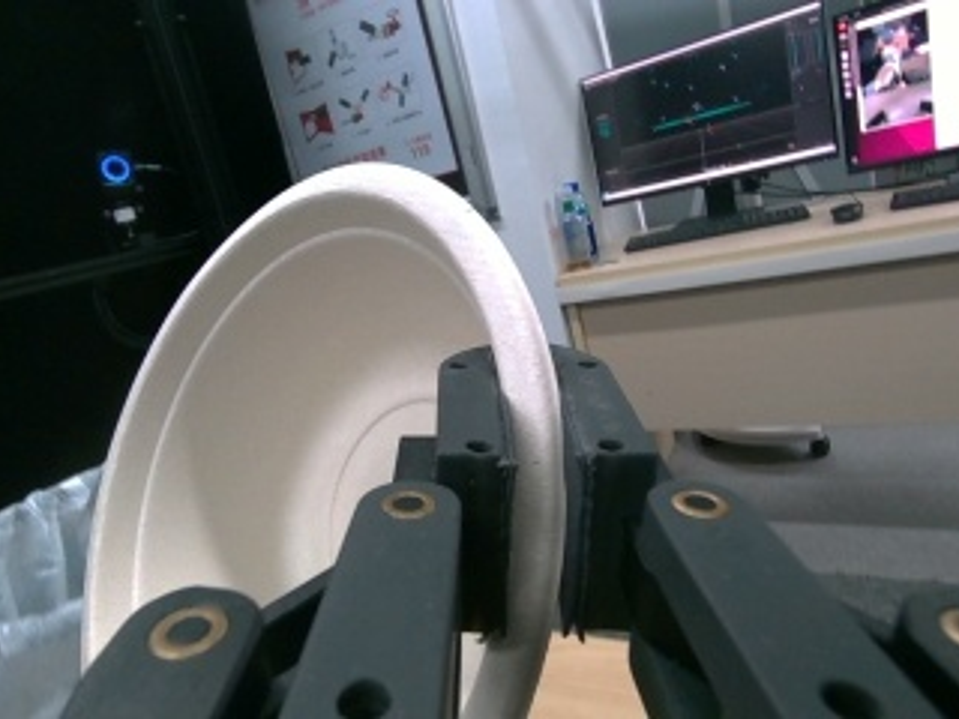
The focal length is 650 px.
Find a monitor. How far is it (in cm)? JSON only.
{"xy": [708, 112], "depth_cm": 162.9}
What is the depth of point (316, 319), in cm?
19.9
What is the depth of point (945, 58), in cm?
136.1
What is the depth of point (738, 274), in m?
1.330
